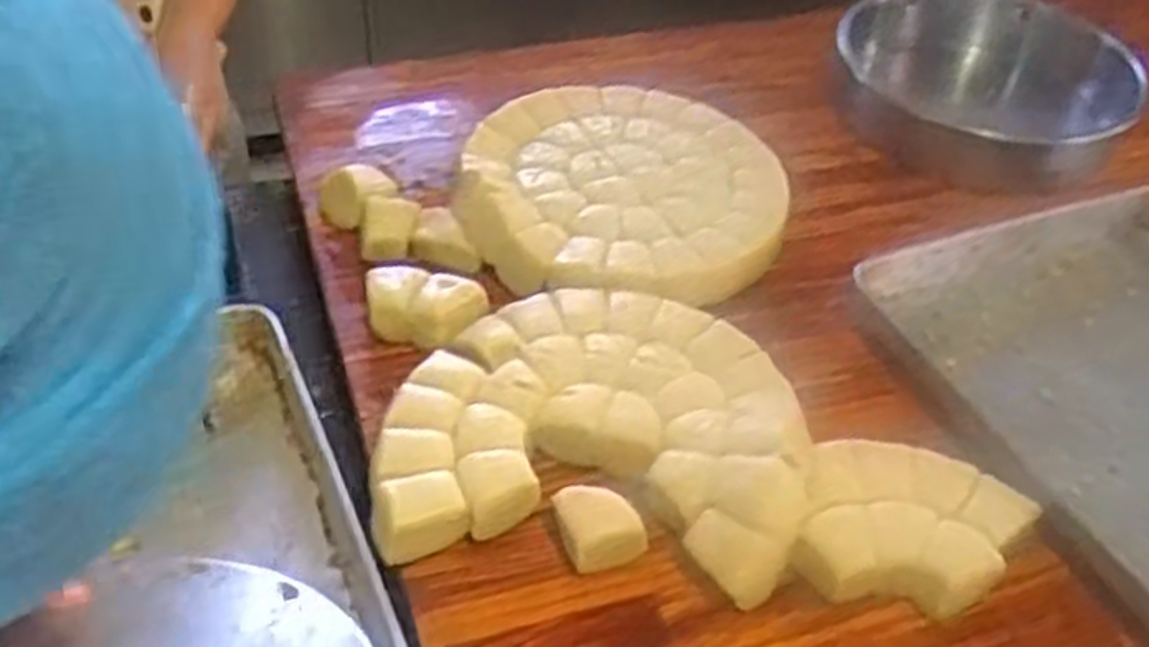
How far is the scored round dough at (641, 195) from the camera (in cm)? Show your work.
Opposite edges: (454, 187), (789, 208)
True size ≈ 32.6 cm
Size in the image = √((789 - 454)² + (208 - 187)²) = 336 px
Focal length ≈ 1130 px
Depth = focal length · true size / size in the image = 1130 · 32.6 / 336 = 109.6 cm
